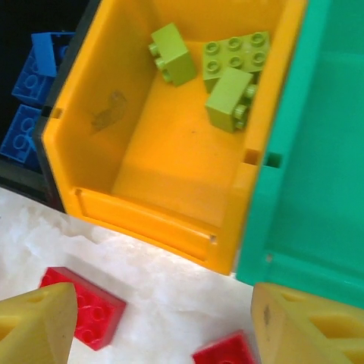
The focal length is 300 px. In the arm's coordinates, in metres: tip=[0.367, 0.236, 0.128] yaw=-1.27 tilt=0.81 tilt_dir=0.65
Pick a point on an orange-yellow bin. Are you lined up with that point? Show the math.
Orange-yellow bin: at (148, 213)
Where the gripper would land if lowered vertically: (221, 286)
Offset right in the picture: about -0.034 m
Offset up in the picture: about 0.042 m
Picture right, in the arm's axes = (cos(yaw), sin(yaw)) = (cos(-1.27), sin(-1.27)) = (0.296, -0.955)
Picture up, in the arm's axes = (-sin(yaw), cos(yaw)) = (0.955, 0.296)
Move = offset right * picture right + offset up * picture up = -0.034 * (0.296, -0.955) + 0.042 * (0.955, 0.296) = (0.030, 0.045) m
Goal = tip + move = (0.367, 0.236) + (0.030, 0.045) = (0.397, 0.281) m
Length of the move = sqrt(0.030^2 + 0.045^2) = 0.054 m
Lined up (within 0.02 m)? 0.054 >= 0.02, so no
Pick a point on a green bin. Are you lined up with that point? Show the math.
Green bin: at (329, 151)
Where the gripper would land if lowered vertically: (221, 286)
Offset right in the picture: about 0.076 m
Offset up in the picture: about 0.083 m
Picture right, in the arm's axes = (cos(yaw), sin(yaw)) = (cos(-1.27), sin(-1.27)) = (0.296, -0.955)
Picture up, in the arm's axes = (-sin(yaw), cos(yaw)) = (0.955, 0.296)
Move = offset right * picture right + offset up * picture up = 0.076 * (0.296, -0.955) + 0.083 * (0.955, 0.296) = (0.102, -0.048) m
Goal = tip + move = (0.367, 0.236) + (0.102, -0.048) = (0.469, 0.188) m
Length of the move = sqrt(0.102^2 + (-0.048)^2) = 0.113 m
Lined up (within 0.02 m)? 0.113 >= 0.02, so no
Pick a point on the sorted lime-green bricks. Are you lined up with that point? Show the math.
Sorted lime-green bricks: at (231, 76)
Where the gripper would land if lowered vertically: (221, 286)
Offset right in the picture: about 0.020 m
Offset up in the picture: about 0.132 m
Picture right, in the arm's axes = (cos(yaw), sin(yaw)) = (cos(-1.27), sin(-1.27)) = (0.296, -0.955)
Picture up, in the arm's axes = (-sin(yaw), cos(yaw)) = (0.955, 0.296)
Move = offset right * picture right + offset up * picture up = 0.020 * (0.296, -0.955) + 0.132 * (0.955, 0.296) = (0.132, 0.020) m
Goal = tip + move = (0.367, 0.236) + (0.132, 0.020) = (0.499, 0.256) m
Length of the move = sqrt(0.132^2 + 0.020^2) = 0.134 m
Lined up (within 0.02 m)? 0.134 >= 0.02, so no
